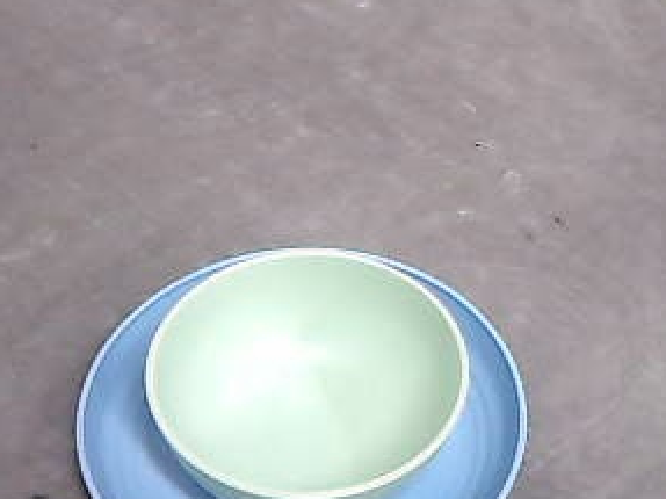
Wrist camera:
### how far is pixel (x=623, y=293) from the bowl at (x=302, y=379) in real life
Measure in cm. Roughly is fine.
It's about 19 cm.

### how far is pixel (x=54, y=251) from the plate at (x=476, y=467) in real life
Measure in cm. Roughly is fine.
It's about 26 cm.

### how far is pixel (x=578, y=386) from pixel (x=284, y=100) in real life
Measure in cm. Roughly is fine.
It's about 28 cm.

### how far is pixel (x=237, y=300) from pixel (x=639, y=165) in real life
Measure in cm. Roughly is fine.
It's about 29 cm.

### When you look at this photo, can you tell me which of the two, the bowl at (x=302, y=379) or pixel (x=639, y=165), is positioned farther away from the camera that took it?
Pixel (x=639, y=165) is farther.

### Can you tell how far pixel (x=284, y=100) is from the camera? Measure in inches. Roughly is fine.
Looks like 27 in.

